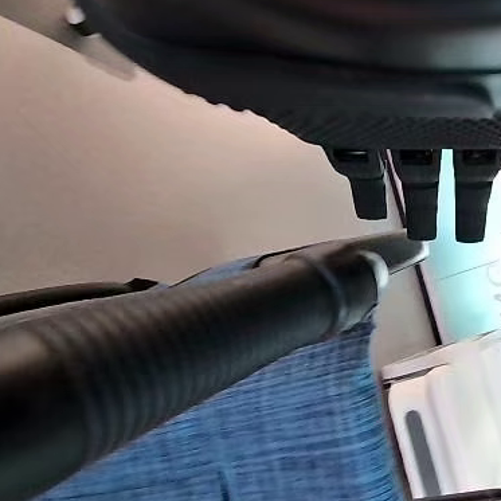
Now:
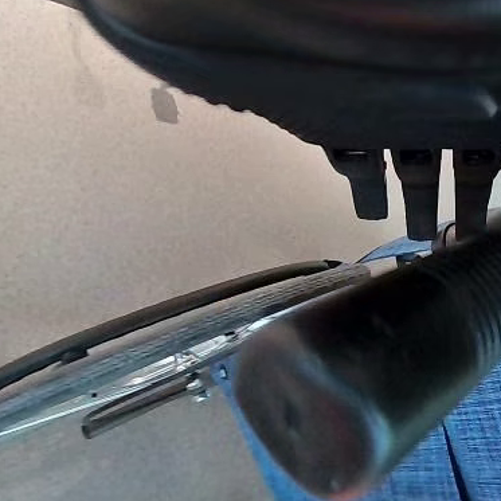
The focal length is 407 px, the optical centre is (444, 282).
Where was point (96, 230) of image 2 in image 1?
out of view
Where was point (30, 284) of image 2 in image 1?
out of view
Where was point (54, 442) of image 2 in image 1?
out of view
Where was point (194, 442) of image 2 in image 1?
out of view
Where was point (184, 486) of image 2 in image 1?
out of view
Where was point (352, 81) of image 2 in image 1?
on the gripper
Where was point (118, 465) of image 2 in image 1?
out of view
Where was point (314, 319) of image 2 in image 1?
on the gripper
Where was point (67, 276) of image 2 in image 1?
out of view
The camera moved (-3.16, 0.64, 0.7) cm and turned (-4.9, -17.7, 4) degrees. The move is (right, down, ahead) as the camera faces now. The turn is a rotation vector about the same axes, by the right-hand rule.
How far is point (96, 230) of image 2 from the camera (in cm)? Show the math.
In image 1: out of view, so can't triangulate
Estimated depth ≈ 63.8 cm
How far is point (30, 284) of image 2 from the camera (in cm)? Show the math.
In image 1: out of view, so can't triangulate
Estimated depth ≈ 56.0 cm
